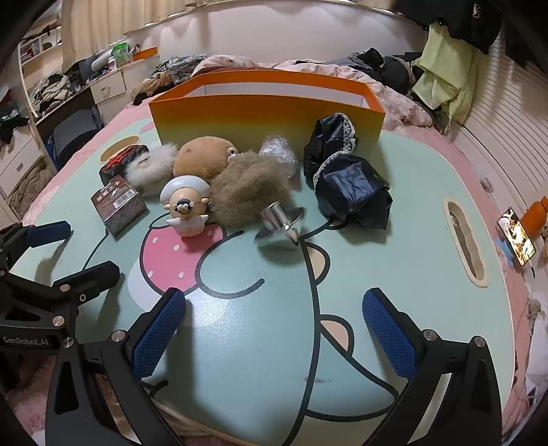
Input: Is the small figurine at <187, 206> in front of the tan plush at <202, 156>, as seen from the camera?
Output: yes
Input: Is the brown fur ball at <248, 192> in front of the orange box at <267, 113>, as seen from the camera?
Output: yes
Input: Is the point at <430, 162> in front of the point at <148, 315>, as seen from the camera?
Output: no
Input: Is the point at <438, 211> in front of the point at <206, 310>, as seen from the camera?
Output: no
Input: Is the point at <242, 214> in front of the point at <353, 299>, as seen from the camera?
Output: no
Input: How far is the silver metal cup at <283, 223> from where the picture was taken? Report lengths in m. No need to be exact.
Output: 0.12 m
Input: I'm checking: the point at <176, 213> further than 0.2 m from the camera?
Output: no
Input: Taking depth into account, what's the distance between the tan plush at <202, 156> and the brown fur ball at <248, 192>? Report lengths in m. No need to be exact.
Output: 0.06 m
